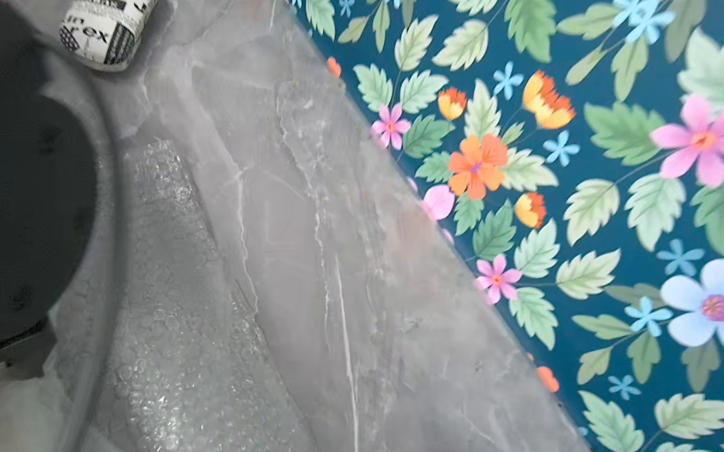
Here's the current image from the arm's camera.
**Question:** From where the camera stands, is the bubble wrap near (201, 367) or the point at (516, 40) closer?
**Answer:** bubble wrap near (201, 367)

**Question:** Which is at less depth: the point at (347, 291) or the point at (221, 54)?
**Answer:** point at (347, 291)

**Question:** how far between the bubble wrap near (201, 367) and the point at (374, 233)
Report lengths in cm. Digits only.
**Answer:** 26.8

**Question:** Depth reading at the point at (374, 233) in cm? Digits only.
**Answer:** 52.0

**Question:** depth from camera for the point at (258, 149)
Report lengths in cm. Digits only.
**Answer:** 48.6

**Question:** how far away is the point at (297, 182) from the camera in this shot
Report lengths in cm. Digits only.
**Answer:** 49.2

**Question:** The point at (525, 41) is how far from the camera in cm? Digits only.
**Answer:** 49.1

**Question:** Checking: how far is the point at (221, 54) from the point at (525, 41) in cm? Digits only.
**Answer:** 35.7

